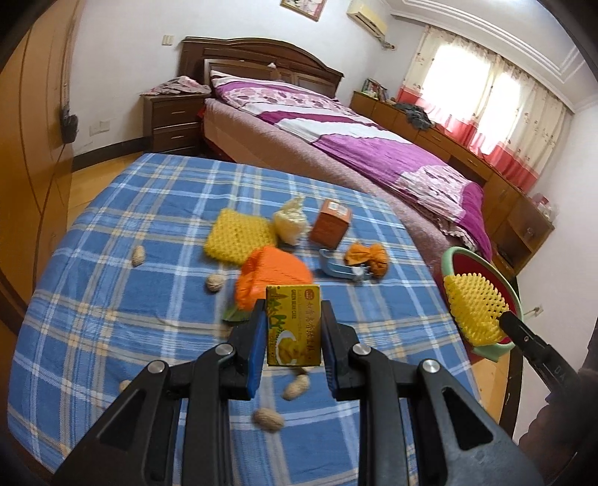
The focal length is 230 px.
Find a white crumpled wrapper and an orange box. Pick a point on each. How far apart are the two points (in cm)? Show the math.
White crumpled wrapper: at (289, 221), depth ≈ 27.4 cm
Orange box: at (330, 222), depth ≈ 30.2 cm
Gap across the image ≈ 5.4 cm
Depth gap = 30.2 - 27.4 = 2.8 cm
Total distance = √(gap across the image² + depth gap²) = √(5.4² + 2.8²) = 6.1 cm
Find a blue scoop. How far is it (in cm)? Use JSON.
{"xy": [337, 267], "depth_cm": 29.0}
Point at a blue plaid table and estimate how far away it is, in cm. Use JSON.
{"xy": [149, 208], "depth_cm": 27.9}
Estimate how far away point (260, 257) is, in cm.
21.1
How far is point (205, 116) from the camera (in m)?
1.370
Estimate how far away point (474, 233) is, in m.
0.639
